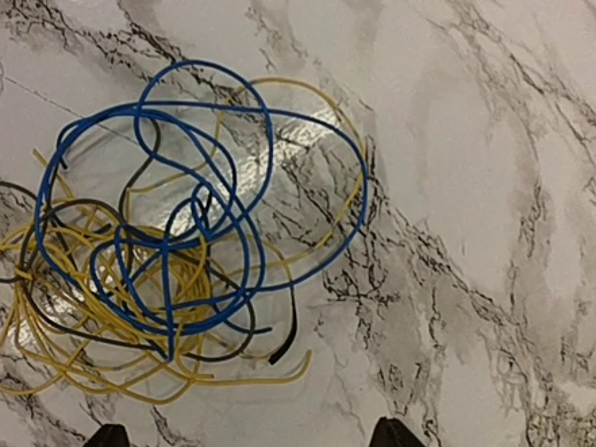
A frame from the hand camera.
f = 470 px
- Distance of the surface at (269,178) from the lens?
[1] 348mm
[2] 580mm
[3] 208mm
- [3] 208mm
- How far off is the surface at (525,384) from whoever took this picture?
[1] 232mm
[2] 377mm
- [1] 232mm
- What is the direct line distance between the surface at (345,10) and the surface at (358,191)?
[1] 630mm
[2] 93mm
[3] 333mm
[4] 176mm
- [2] 93mm
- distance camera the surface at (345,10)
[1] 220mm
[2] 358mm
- [1] 220mm
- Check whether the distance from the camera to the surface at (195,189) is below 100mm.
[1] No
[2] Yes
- [1] No
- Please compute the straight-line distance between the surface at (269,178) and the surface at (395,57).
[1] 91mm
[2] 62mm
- [1] 91mm
